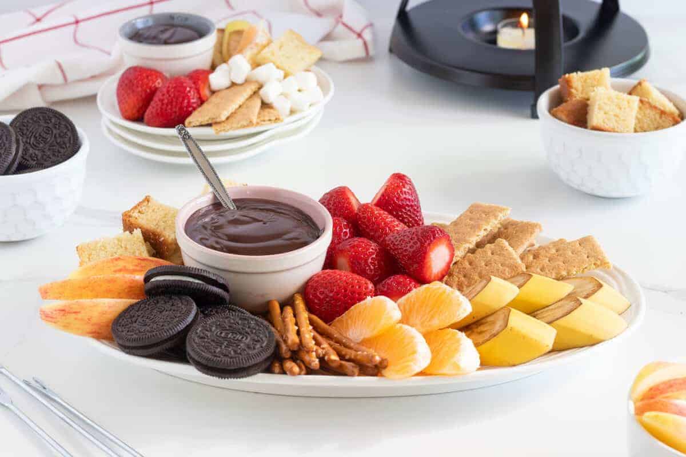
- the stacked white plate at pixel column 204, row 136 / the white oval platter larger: white oval platter
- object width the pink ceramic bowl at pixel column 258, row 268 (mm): 82
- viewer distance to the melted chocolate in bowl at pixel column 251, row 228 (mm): 762
